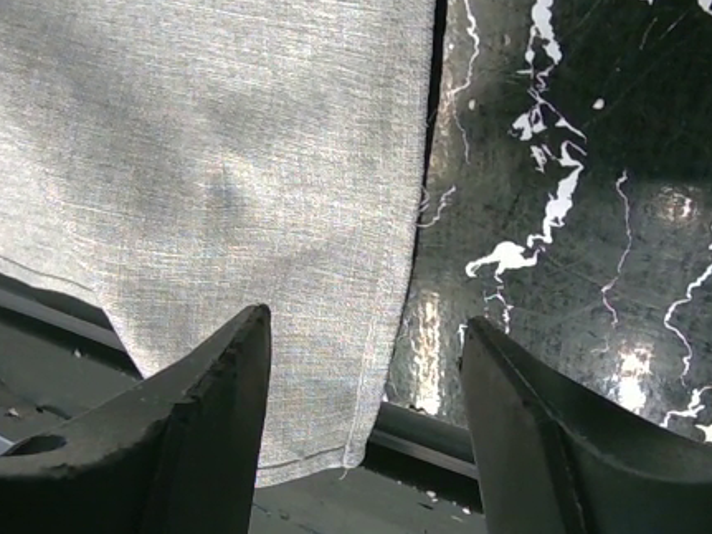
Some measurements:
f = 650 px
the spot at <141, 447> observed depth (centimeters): 7.6
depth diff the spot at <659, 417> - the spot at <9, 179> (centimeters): -9.1
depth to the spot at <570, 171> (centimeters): 16.5
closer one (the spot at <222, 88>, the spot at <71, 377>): spot at <222, 88>
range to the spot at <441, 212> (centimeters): 19.0
